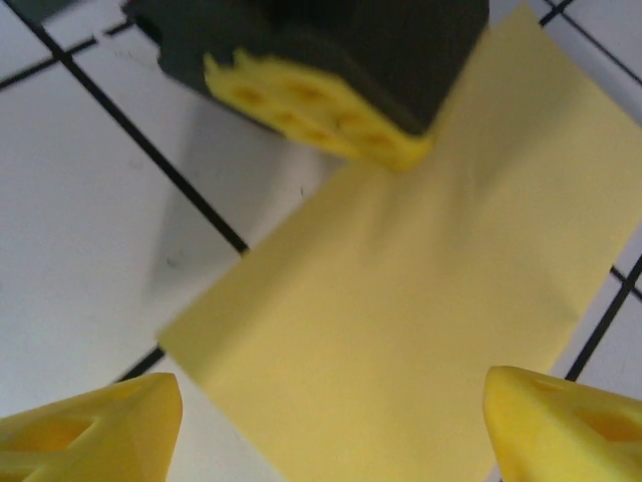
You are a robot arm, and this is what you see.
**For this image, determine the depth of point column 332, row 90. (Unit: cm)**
6.5

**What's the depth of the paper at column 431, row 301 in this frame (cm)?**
13.3

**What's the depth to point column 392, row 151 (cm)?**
9.0

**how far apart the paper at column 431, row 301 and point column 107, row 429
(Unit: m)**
0.100

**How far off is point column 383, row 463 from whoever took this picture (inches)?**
4.5

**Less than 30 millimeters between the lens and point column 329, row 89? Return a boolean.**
false

